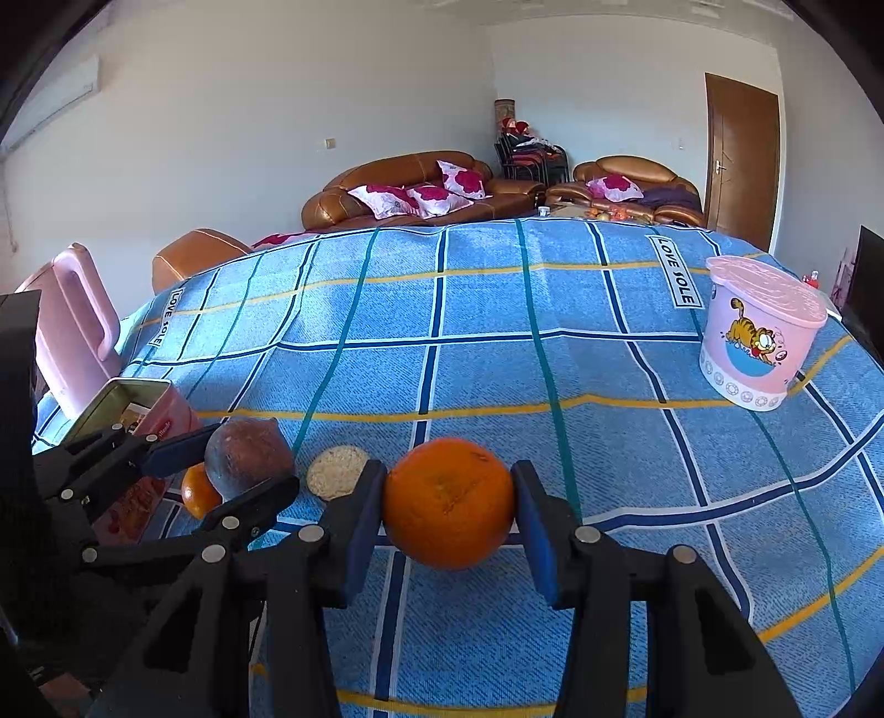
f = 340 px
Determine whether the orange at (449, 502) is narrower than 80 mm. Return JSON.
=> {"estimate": true}
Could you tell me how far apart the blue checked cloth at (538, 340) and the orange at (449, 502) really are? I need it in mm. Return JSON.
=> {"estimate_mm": 179}
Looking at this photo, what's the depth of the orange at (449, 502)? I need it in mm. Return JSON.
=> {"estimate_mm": 95}
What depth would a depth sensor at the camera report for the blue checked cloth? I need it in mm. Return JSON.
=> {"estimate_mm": 247}
